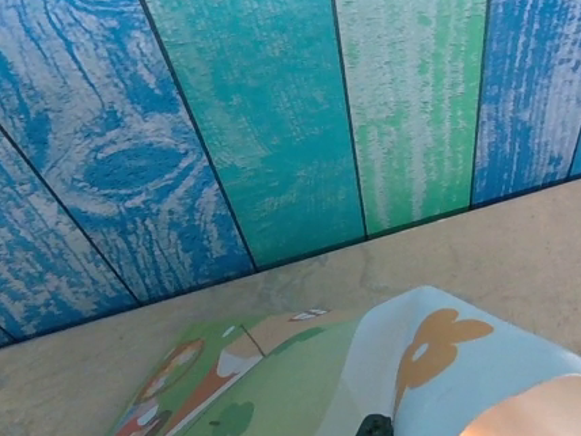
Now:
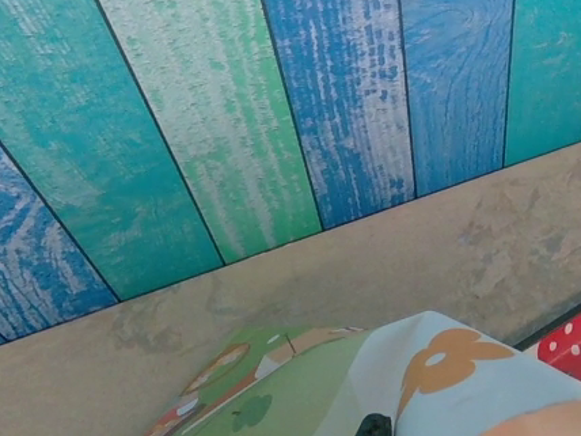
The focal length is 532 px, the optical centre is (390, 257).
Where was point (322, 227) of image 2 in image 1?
[470, 202]
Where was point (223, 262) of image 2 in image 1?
[365, 234]
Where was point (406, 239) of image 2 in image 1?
[571, 225]
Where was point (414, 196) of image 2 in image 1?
[567, 175]
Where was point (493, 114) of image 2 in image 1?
out of view
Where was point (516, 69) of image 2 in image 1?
out of view
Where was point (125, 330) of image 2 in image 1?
[273, 303]
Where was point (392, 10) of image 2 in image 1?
out of view
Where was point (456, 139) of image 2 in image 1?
out of view
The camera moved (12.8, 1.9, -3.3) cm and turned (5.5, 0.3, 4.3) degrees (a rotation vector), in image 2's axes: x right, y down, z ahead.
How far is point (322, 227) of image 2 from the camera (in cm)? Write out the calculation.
In image 1: (470, 202)
Lens distortion: small
Corrected for the turn = (470, 202) rotated by (-5.5, -0.3, -4.3) degrees = (464, 248)
Parallax in x = 464 − 322 = 142 px
Pixels from centre = 464 − 390 = 74 px
Depth = (focal length × move right − pixels from centre × move ahead) / parallax = (532 × 12.8 − 74 × (-3.3)) / 142 = (6809.6 − (-244.2)) / 142 = 7053.8 / 142 = 49.7 cm
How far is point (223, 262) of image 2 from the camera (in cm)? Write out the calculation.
In image 1: (365, 234)
Lens distortion: small
Corrected for the turn = (365, 234) rotated by (-5.5, -0.3, -4.3) degrees = (362, 287)
Parallax in x = 362 − 223 = 139 px
Pixels from centre = 362 − 390 = -28 px
Depth = (focal length × move right − pixels from centre × move ahead) / parallax = (532 × 12.8 − (-28) × (-3.3)) / 139 = (6809.6 − 92.4) / 139 = 6717.2 / 139 = 48.3 cm
